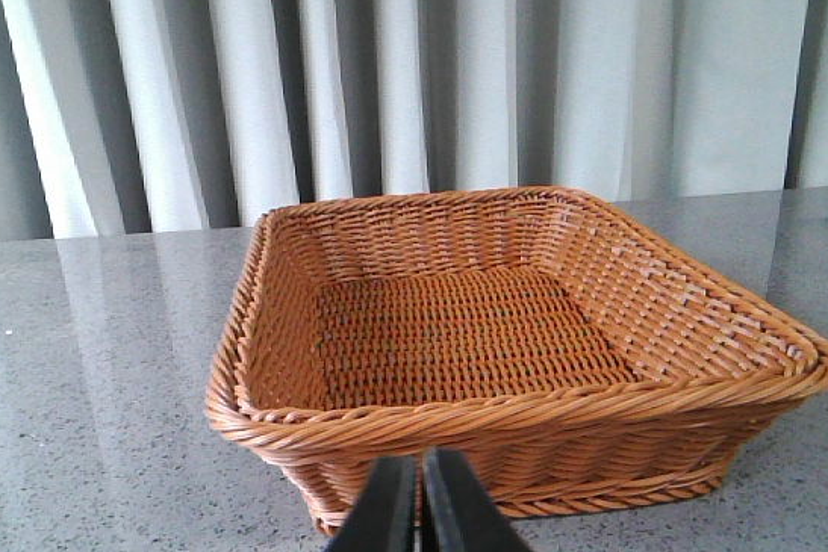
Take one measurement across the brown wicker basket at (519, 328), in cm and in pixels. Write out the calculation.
Physical span ≈ 24.1 cm
Edge pixels: (213, 375), (811, 330)
Apparent span = √((811 - 213)² + (375 - 330)²) = 600 px
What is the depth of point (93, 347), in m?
0.489
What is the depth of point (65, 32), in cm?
67.3
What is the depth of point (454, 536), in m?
0.085
